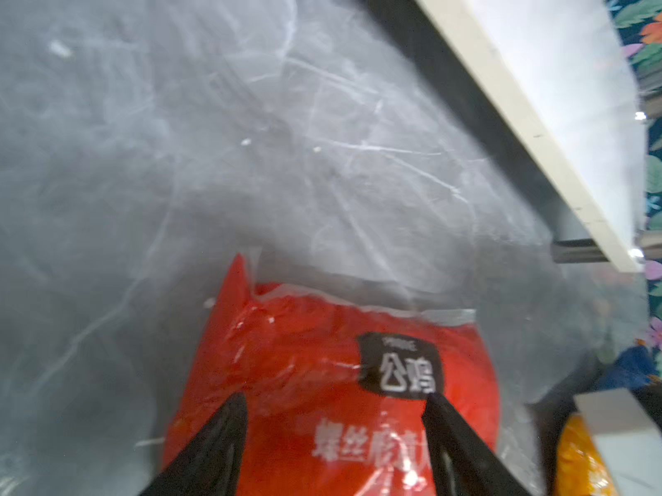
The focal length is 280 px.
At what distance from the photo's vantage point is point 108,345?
0.105m

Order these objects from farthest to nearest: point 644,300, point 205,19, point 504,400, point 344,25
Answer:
point 644,300
point 504,400
point 344,25
point 205,19

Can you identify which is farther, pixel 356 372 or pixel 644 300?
pixel 644 300

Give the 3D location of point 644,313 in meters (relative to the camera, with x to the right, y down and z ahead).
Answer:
(0.562, 0.109, 0.477)

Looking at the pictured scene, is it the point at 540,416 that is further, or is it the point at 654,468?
the point at 540,416

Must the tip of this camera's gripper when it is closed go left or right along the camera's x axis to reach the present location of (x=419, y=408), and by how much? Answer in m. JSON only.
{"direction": "right", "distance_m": 0.036}

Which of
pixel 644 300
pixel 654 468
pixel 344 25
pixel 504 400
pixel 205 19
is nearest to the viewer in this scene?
pixel 654 468

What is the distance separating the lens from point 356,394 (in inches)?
4.27

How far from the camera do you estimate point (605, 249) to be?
0.789 ft

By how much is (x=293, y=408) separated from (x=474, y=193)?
0.214 meters

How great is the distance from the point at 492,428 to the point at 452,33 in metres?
0.197

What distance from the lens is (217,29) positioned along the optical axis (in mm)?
135

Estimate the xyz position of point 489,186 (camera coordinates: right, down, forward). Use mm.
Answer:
(144, -52, 247)

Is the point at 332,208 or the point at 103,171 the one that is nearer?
the point at 103,171

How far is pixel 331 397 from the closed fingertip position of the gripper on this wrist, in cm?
1.3

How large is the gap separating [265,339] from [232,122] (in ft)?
0.318

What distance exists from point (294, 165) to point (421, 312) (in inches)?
4.89

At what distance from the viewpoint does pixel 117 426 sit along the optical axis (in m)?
0.104

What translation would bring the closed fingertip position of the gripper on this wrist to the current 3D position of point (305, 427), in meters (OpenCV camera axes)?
(-0.011, 0.010, 0.008)

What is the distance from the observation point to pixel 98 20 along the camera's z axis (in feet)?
0.368

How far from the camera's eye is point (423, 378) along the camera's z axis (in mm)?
123

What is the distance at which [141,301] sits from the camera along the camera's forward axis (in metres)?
0.111

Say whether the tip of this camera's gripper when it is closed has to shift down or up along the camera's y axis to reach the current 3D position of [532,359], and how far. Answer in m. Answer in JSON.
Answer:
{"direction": "down", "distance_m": 0.051}

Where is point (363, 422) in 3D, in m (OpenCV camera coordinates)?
(0.013, 0.064, 0.107)

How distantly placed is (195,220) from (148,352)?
53 millimetres

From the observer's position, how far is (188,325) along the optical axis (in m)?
0.119

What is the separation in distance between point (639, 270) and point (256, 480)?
358mm
